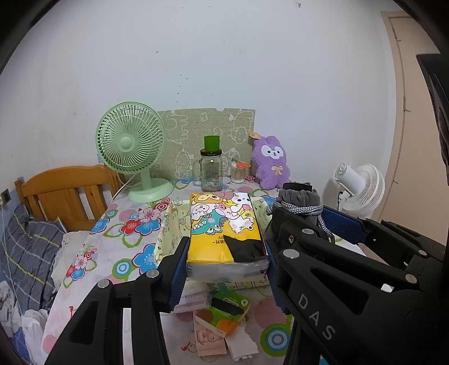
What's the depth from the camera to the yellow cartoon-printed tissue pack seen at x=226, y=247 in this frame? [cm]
About 9cm.
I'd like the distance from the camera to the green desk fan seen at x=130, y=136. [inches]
About 15in.
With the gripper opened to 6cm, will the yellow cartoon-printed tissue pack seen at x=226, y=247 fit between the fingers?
Yep.
